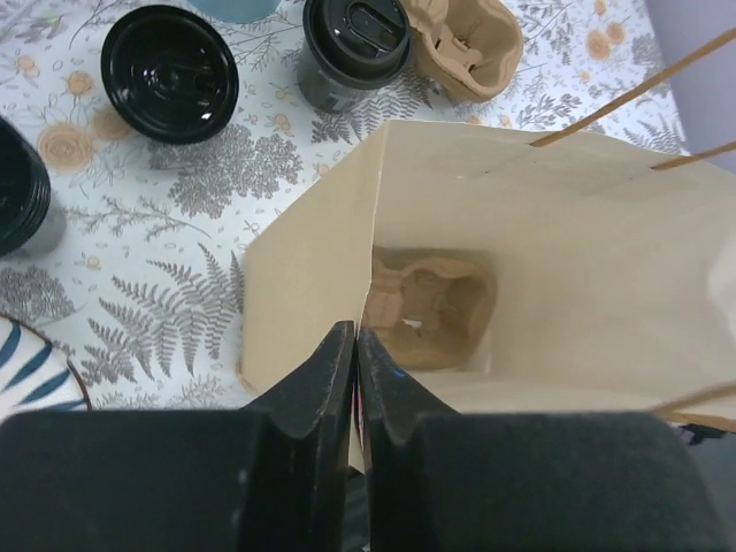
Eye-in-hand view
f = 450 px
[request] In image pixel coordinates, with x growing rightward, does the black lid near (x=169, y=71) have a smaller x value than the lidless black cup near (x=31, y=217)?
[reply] no
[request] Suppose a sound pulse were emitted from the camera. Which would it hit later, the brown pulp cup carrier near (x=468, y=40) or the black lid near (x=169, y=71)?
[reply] the brown pulp cup carrier
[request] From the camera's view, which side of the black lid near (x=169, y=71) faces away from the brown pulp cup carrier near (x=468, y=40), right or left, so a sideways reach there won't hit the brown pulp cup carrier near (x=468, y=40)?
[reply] left
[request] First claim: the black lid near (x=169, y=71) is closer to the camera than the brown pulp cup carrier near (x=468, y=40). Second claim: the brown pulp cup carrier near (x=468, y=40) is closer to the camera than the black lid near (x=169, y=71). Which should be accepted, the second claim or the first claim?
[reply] the first claim
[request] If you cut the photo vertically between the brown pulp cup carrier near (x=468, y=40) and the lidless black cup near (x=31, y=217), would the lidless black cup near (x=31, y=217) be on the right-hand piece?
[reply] no
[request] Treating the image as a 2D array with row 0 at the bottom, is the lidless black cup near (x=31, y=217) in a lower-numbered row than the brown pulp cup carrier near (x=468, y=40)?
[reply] yes
